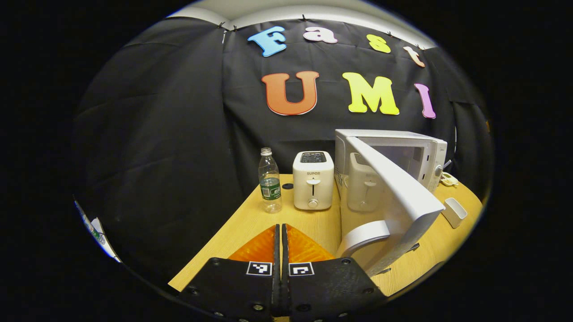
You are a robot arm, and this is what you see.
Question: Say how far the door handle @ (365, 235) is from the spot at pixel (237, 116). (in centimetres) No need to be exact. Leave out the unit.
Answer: 79

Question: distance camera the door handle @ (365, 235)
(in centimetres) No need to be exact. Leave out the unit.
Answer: 8

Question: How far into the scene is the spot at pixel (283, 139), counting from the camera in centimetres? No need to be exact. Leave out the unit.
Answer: 74

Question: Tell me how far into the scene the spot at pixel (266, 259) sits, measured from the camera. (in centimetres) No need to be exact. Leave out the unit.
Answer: 8

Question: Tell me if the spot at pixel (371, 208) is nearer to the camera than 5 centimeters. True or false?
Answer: false

